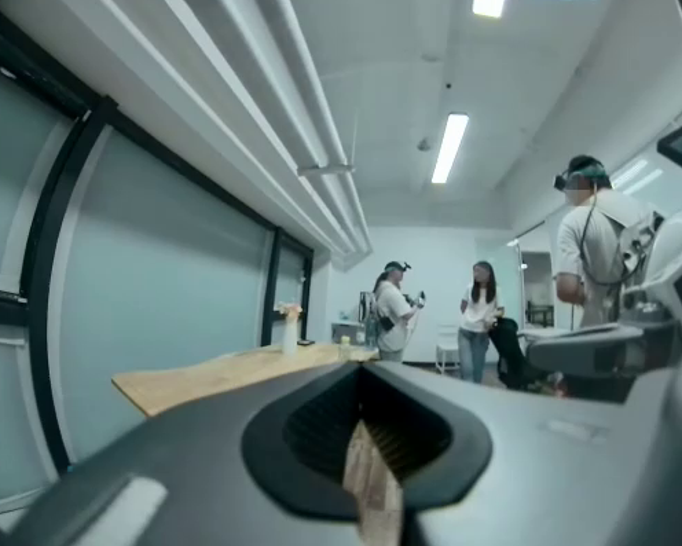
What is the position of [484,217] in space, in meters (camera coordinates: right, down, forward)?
(2.752, -1.042, 3.376)

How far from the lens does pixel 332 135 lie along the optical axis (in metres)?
1.05

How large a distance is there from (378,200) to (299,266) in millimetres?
2233

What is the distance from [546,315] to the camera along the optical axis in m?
2.69

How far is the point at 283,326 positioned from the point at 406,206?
3.05 m

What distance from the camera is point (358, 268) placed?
379.7 cm

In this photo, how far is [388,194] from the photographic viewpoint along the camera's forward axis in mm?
3897

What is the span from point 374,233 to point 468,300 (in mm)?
2178

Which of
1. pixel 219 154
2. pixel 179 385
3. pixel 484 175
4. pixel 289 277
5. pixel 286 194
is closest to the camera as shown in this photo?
pixel 179 385

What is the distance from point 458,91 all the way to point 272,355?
3.06 metres

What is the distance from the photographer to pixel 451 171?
306.3 cm

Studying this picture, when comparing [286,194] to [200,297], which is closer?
[200,297]

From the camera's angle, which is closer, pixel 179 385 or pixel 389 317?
pixel 179 385

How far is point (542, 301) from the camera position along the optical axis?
2773mm

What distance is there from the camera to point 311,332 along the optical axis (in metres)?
2.79

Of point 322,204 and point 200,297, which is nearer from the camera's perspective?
point 200,297

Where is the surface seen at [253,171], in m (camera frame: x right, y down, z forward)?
(-0.570, -0.647, 1.204)

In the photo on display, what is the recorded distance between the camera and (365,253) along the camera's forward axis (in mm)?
3811

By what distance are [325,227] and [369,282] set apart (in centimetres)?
154.7

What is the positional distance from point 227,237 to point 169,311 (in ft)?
2.23

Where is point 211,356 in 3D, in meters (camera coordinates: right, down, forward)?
(-0.944, 0.613, 1.342)

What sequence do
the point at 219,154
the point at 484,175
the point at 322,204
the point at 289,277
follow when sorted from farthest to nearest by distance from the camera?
the point at 484,175 > the point at 289,277 > the point at 322,204 > the point at 219,154

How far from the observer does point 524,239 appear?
3035 mm
